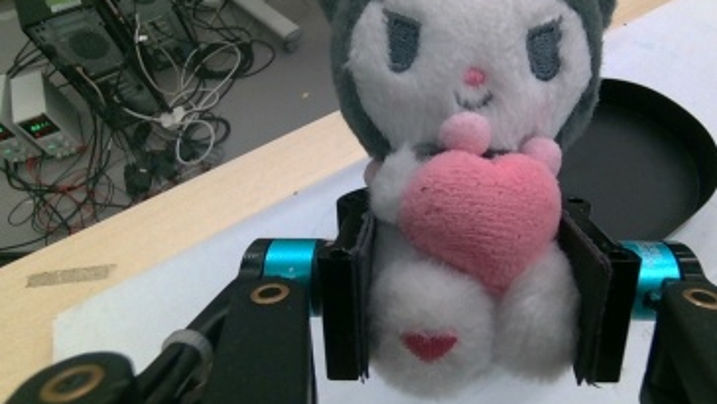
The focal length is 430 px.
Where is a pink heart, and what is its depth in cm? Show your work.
Position in the image: (483, 205)
Opposite edges: (449, 265), (514, 155)
Size in the image = √((514 - 449)² + (265 - 155)²) = 128 px
Actual size ≈ 2.2 cm
Distance = focal length × actual size / size in the image = 430 × 2.2 / 128 = 7.4 cm
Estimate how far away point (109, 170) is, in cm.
120.3
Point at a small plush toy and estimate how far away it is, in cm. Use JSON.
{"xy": [467, 40], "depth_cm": 6.7}
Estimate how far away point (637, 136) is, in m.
0.38
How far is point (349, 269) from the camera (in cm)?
7.3
